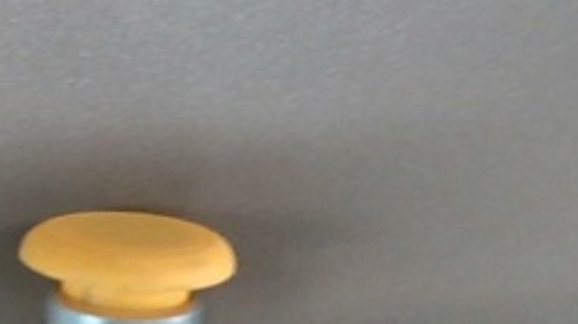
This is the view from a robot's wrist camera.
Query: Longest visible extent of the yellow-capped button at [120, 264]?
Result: 0.036 m.
